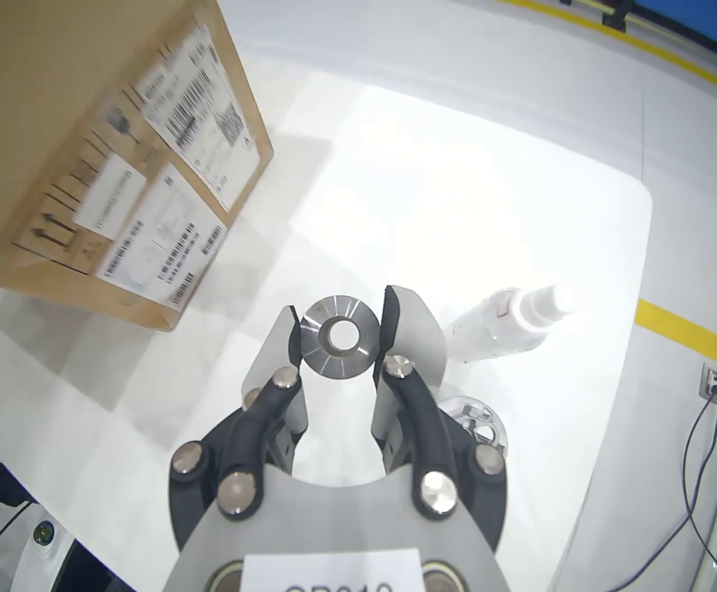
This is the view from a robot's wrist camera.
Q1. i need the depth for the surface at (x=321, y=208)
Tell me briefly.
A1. Estimated at 28.9 centimeters.

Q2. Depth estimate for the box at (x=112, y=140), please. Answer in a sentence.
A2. The depth is 15.7 centimeters.

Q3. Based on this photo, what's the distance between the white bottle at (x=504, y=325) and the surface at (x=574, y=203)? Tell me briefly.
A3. About 22.6 centimeters.

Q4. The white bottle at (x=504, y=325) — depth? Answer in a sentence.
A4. The camera is 14.7 centimeters from the white bottle at (x=504, y=325).

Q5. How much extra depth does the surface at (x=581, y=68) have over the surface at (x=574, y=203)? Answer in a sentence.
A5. It's 91.1 centimeters deeper.

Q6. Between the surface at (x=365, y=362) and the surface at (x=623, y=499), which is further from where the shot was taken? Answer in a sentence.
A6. The surface at (x=623, y=499), it's more distant.

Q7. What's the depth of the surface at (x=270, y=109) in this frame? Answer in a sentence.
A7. It's roughly 33.1 centimeters from the lens.

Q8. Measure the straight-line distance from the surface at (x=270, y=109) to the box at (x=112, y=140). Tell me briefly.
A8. Looks like 22.8 centimeters.

